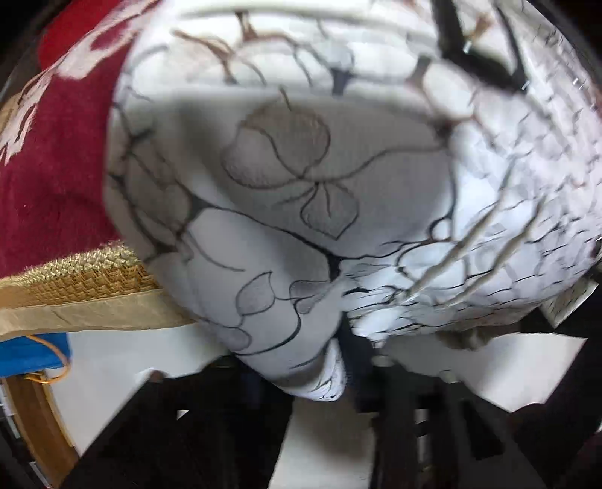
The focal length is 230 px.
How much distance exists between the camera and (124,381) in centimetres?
15.5

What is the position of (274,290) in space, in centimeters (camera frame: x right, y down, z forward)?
(-0.7, 0.9, 6.0)

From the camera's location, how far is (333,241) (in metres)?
0.06

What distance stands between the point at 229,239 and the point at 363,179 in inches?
1.25

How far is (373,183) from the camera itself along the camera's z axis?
0.148 feet

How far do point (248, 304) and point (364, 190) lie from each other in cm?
4.1

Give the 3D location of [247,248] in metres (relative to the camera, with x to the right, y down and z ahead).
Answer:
(-0.012, -0.002, 0.052)

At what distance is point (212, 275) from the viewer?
2.07 inches

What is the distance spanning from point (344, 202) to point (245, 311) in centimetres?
3.8

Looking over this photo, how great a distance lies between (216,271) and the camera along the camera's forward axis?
0.05 m

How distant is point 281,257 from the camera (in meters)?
0.06

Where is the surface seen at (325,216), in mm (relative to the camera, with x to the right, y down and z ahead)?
(6, -9, 50)

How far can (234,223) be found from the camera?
0.05 m

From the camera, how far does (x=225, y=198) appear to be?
45 mm

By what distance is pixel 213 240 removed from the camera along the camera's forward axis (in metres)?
0.05
